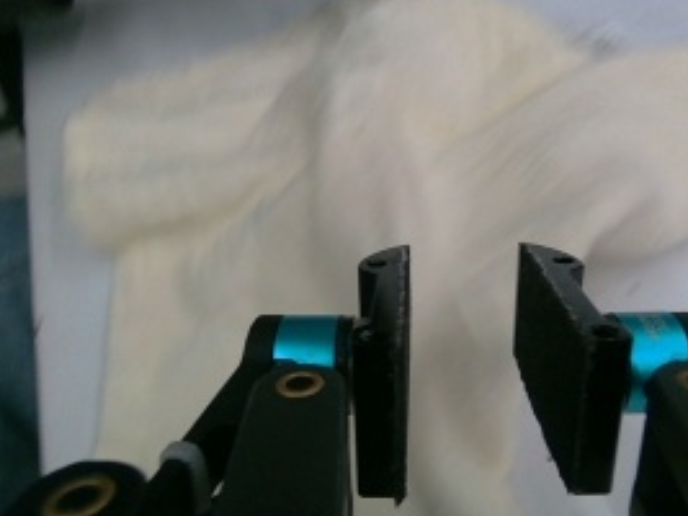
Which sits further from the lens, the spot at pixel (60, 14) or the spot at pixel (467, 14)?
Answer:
It's the spot at pixel (60, 14).
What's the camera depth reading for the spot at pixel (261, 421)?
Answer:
It's about 6 centimeters away.
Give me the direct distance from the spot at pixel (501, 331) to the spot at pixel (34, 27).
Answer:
Just about 34 centimeters.
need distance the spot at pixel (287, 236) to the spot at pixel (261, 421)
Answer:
It's about 16 centimeters.
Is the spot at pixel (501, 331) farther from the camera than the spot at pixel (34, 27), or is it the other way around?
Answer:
The farther one is the spot at pixel (34, 27).
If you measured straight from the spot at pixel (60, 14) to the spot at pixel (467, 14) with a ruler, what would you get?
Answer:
About 26 centimeters, straight-line.
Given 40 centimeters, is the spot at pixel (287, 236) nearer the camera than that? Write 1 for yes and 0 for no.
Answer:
1
